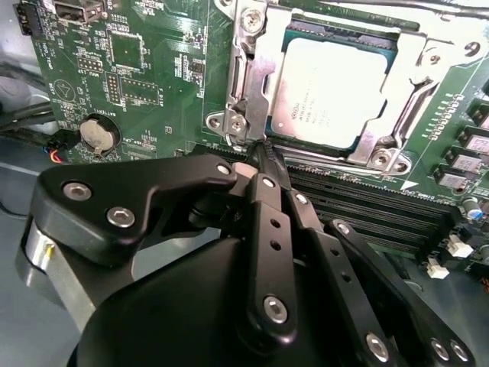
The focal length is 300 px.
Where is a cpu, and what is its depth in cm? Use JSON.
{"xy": [332, 90], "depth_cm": 12.5}
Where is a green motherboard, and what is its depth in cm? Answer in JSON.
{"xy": [153, 69], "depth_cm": 14.5}
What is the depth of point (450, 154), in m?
0.14
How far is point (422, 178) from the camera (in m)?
0.15
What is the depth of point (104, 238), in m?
0.07
